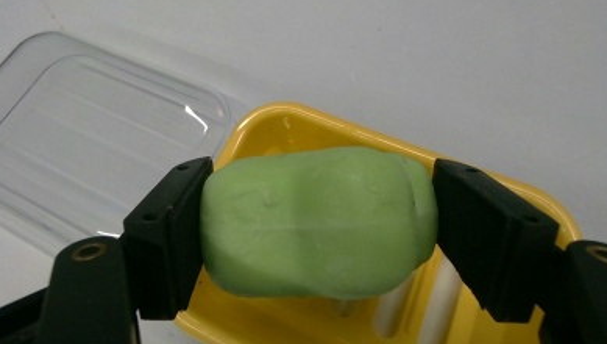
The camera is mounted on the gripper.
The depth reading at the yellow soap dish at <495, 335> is 125 mm.
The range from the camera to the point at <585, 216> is 152 mm.
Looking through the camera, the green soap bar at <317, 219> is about 72 mm away.
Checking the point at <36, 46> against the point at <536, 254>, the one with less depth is the point at <536, 254>.
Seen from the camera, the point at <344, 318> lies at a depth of 135 mm.
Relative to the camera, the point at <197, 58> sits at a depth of 192 mm.
